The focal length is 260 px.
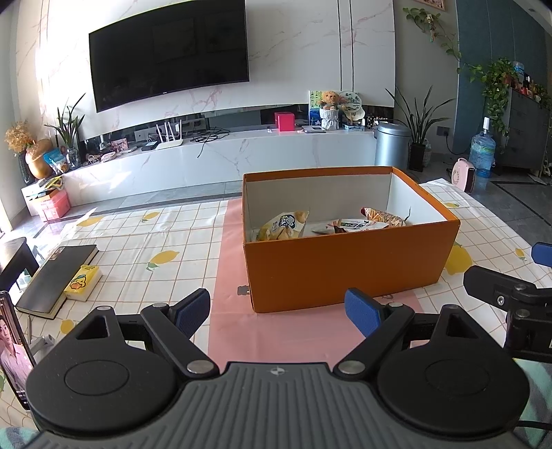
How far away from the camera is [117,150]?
170.7 cm

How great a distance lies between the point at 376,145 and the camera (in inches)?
65.09

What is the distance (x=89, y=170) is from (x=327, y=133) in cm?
177.5

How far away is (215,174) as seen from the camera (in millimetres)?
1717

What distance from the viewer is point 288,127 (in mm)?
1738

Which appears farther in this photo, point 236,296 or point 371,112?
point 371,112

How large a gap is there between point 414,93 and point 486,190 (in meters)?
1.026

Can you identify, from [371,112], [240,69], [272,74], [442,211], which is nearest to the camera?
[442,211]

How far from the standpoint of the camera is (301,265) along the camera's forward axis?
0.937 ft

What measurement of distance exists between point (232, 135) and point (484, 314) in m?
1.770

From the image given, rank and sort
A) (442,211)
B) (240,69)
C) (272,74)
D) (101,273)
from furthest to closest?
(272,74), (240,69), (101,273), (442,211)

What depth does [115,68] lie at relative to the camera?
50.92 inches

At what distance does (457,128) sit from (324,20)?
1.626 metres

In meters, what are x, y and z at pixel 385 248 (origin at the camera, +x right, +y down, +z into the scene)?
(0.129, 0.020, 0.287)

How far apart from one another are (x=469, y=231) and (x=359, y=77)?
170.4 cm

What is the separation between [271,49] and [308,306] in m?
1.815

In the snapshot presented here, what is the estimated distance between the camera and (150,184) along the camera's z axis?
1678mm

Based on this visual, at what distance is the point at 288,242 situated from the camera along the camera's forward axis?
267mm

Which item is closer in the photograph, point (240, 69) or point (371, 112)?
point (240, 69)

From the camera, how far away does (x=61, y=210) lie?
4.962 feet

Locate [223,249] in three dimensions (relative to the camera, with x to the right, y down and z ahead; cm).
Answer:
(-9.6, 3.2, 44.7)

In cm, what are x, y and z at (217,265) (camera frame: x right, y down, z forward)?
(-9.7, 5.6, 41.0)
